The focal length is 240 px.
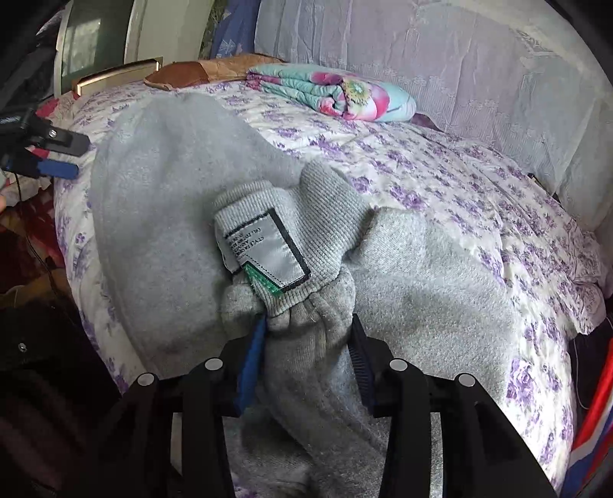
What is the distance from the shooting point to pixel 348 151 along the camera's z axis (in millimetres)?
369

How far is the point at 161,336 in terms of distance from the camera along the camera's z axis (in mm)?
112

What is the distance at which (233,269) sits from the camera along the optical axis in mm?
133

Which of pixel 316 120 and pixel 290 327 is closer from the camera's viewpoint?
pixel 290 327

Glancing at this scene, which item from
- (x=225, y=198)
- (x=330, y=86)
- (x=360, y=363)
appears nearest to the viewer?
(x=360, y=363)

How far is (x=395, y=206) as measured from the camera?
28.2 centimetres

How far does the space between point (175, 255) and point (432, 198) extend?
1.187 feet

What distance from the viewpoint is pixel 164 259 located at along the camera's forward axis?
137 millimetres

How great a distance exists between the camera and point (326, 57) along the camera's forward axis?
74.9 centimetres

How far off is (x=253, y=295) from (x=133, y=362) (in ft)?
0.294

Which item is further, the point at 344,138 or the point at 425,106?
the point at 425,106

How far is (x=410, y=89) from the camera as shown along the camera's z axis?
2.121ft

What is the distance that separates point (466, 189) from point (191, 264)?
565 mm

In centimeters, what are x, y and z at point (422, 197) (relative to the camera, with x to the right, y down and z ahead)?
(17.7, -9.8, 32.8)

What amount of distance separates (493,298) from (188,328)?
7.71 inches

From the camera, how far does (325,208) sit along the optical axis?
0.131 metres

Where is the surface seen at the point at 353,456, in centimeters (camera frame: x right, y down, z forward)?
(1.9, 8.4, 7.4)
